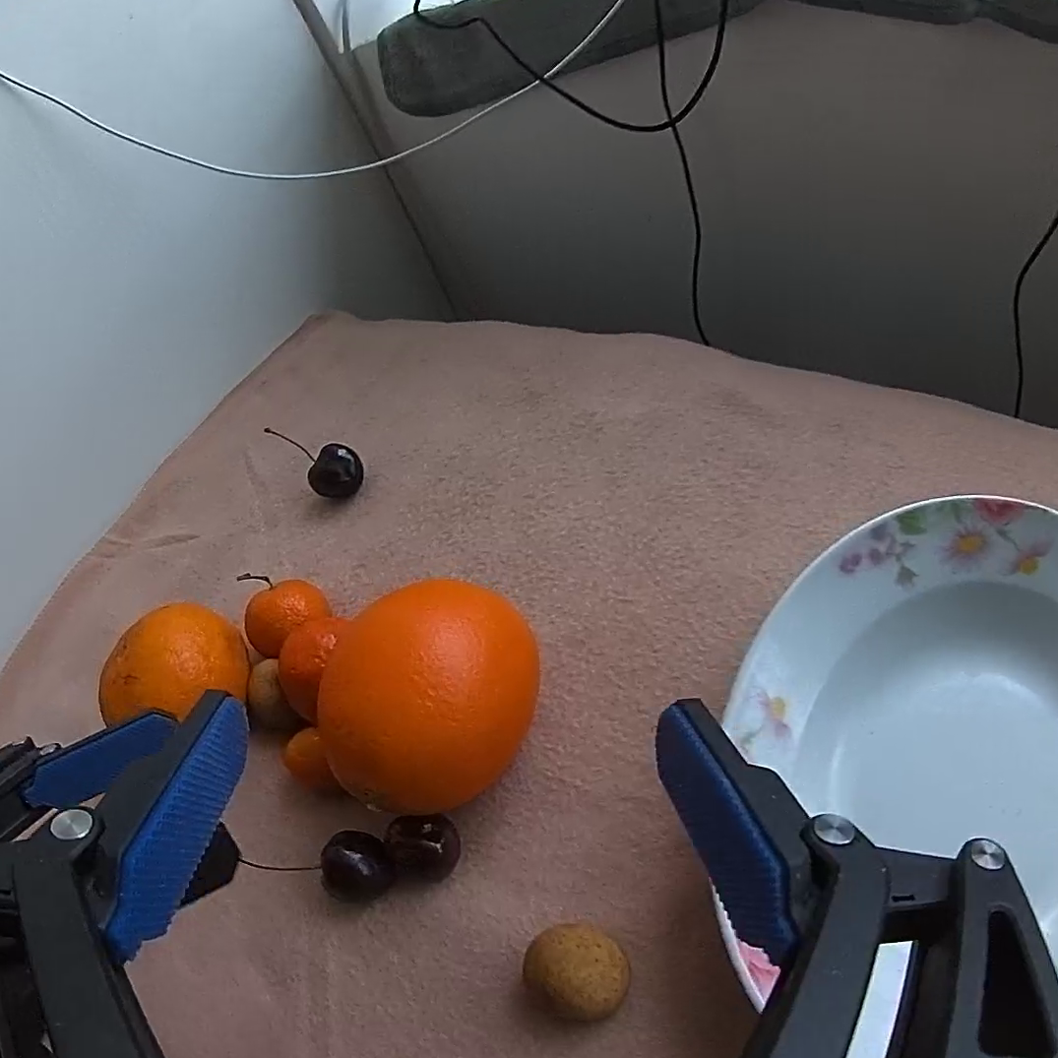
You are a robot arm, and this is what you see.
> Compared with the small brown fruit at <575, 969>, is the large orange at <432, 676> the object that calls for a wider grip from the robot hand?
yes
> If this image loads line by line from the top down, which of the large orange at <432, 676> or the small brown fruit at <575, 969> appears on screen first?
the large orange
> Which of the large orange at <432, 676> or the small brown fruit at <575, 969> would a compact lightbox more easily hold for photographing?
the small brown fruit
